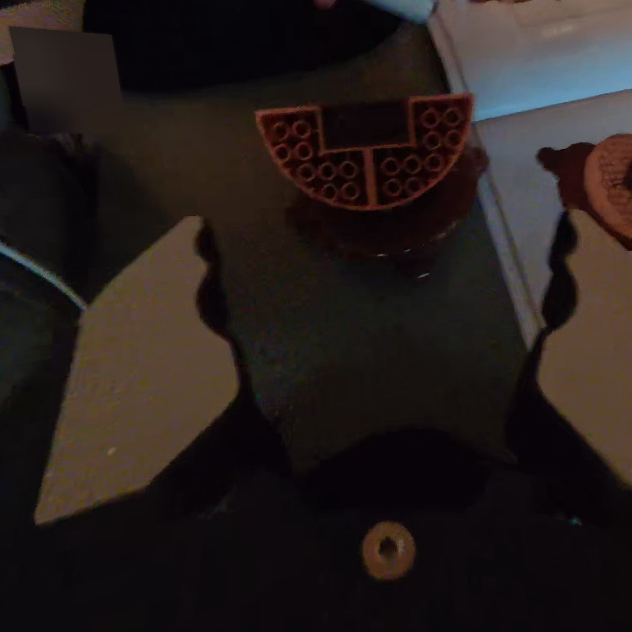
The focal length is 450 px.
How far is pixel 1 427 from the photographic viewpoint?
0.079m

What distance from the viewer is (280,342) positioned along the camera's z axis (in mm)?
200

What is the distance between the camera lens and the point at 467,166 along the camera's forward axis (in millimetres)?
155

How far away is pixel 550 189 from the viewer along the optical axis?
18.5 centimetres

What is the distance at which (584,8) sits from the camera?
19.4 centimetres

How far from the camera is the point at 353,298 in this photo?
19.7 cm

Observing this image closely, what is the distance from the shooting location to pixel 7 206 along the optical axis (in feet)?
0.634

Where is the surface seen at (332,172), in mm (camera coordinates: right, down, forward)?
(7, -50, 146)

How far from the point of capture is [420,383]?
182 millimetres

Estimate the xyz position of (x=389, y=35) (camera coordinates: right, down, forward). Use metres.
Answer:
(0.042, -0.157, 0.222)

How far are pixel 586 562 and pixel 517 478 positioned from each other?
0.012 meters

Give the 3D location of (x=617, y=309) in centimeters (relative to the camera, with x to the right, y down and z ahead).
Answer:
(5.9, -0.1, 7.9)

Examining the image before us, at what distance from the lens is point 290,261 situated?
20.7 cm
